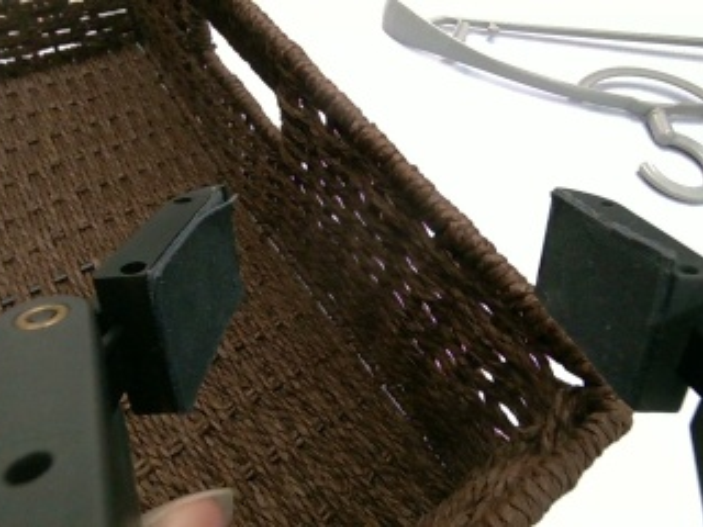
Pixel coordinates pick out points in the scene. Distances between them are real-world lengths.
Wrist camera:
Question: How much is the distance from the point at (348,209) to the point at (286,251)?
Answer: around 0.083 metres

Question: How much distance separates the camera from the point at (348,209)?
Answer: around 0.176 metres

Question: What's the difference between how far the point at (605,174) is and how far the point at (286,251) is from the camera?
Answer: around 0.067 metres

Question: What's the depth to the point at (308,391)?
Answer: around 0.215 metres

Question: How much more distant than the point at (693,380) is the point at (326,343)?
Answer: around 0.154 metres

